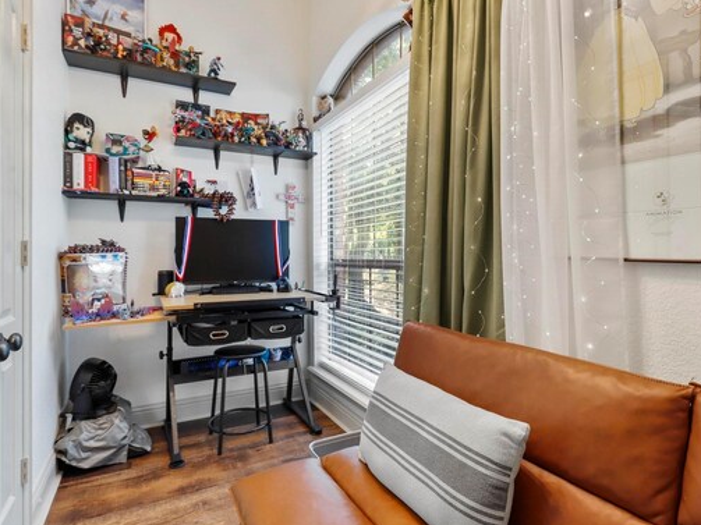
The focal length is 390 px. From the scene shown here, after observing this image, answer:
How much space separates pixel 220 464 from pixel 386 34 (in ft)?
9.67

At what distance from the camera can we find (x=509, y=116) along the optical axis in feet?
4.53

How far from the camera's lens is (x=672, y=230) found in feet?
3.42

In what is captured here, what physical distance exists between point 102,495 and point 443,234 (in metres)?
2.20

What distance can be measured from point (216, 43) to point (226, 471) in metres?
3.01

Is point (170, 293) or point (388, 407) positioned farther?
point (170, 293)

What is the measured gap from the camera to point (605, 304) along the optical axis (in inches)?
45.4

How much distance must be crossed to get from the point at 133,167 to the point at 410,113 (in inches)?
75.9

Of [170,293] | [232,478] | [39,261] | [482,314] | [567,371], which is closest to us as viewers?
[567,371]

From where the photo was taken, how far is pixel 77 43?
2388mm

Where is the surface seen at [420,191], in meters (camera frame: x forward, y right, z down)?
(1.84, 0.33, -0.34)

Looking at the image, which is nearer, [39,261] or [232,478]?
[39,261]

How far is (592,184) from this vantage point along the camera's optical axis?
3.84ft

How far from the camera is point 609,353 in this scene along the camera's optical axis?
1.15 meters

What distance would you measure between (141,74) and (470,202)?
251 centimetres

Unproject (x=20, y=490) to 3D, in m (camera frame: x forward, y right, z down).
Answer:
(1.59, -1.32, 0.91)

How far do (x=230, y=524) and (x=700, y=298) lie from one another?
6.63ft

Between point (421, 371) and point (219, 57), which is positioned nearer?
point (421, 371)

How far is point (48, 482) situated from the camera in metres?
2.02

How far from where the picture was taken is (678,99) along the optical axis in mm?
1016

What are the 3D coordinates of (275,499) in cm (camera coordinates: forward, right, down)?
(122, -23, 72)

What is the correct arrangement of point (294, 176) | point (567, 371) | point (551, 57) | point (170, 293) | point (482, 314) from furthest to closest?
point (294, 176)
point (170, 293)
point (482, 314)
point (551, 57)
point (567, 371)

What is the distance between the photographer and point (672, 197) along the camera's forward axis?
1.03 m
